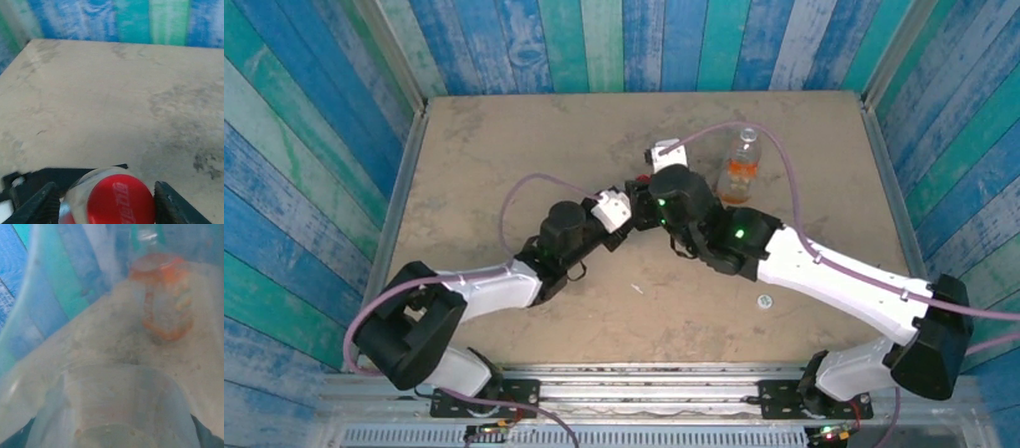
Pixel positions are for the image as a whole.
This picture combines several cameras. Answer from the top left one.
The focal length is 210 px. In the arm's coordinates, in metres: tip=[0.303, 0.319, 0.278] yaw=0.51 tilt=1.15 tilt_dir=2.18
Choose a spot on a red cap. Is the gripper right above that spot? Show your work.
Red cap: pixel (120, 210)
Where the gripper would land: (106, 193)
Error right in the image ≈ 0.007 m
Error up in the image ≈ -0.010 m
Image right, in the arm's axes = (cos(yaw), sin(yaw)) = (cos(0.51), sin(0.51)) = (0.873, 0.488)
Image up, in the arm's axes = (-sin(yaw), cos(yaw)) = (-0.488, 0.873)
Move = error right × image right + error up × image up = 0.007 × (0.873, 0.488) + (-0.010) × (-0.488, 0.873) = (0.011, -0.005) m
New position = tip + move = (0.303, 0.319) + (0.011, -0.005) = (0.314, 0.314) m
Distance to move = √(0.011² + (-0.005)²) = 0.012 m
Lined up (within 0.02 m)? 0.012 < 0.02, so yes
